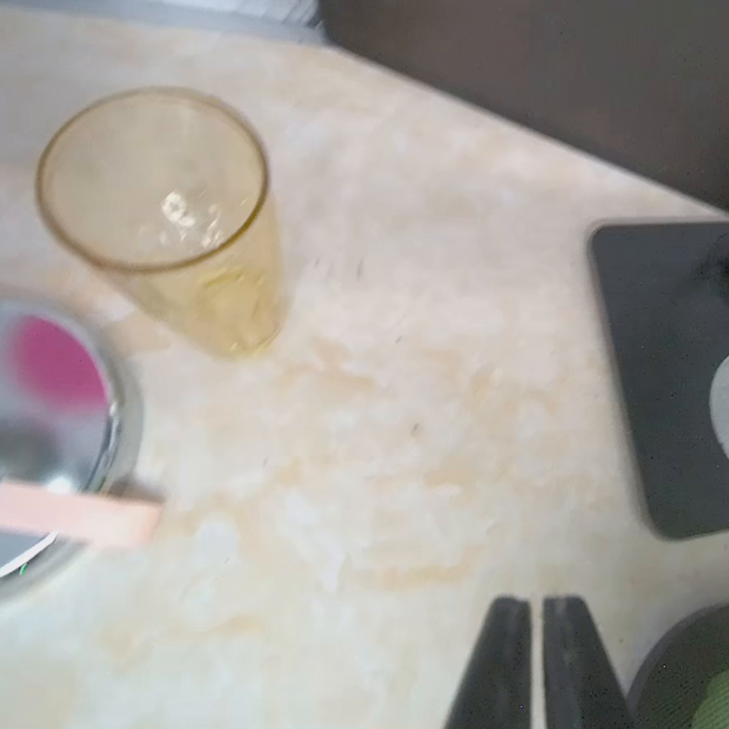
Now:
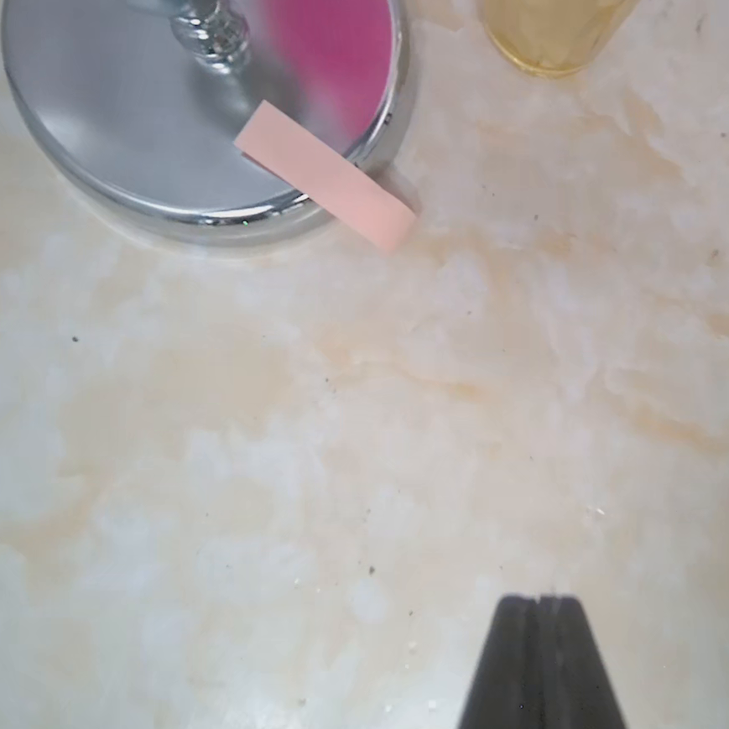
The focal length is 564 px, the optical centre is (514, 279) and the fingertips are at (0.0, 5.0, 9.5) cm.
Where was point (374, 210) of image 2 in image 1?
[118, 521]
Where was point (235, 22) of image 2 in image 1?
out of view
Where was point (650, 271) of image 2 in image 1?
[368, 462]
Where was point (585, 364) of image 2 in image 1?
[334, 557]
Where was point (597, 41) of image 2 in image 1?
[276, 315]
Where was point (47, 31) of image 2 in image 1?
out of view
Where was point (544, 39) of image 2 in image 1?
[231, 332]
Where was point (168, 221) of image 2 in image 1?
out of view
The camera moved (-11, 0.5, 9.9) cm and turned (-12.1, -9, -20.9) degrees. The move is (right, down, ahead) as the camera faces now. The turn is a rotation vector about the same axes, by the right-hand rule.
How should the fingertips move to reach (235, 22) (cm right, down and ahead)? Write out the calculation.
Match in image 1: out of view, so can't triangulate
Depth by eye ~ 20.6 cm
Right of the camera ~ -10.2 cm
Down from the camera ~ -8.8 cm
Offset = (right, down, depth) - fingertips = (-10.2, -8.8, 20.6) - (0.0, 5.0, 9.5) = (-10.2, -13.8, 11.1) cm
Between the fingers? no
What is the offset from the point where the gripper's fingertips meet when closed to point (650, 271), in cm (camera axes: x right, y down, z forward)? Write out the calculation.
Match in image 1: (368, 462)
Lens distortion: small
Corrected for the turn = (368, 462) rotated by (12.1, 9, 20.9) degrees = (431, 292)
Disparity in x = 431 - 650 = -219 px
Pixels from centre = 431 - 514 = -83 px
Depth = (focal length * move right - pixels from centre * move ahead) / disparity = (564 * (-11) - (-83) * 9.9) / (-219) = (-6204 - (-821.7)) / (-219) = -5382.3 / (-219) = 24.6 cm
Right of the camera = (x - centre x) * depth / focal length = (650 - 514) * 24.6 / 564 = 5.9 cm
Down from the camera = (y - centre y) * depth / focal length = (271 - 279) * 24.6 / 564 = -0.3 cm
Offset = (right, down, depth) - fingertips = (5.9, -0.3, 24.6) - (0.0, 5.0, 9.5) = (5.9, -5.3, 15.1) cm
Between the fingers? no
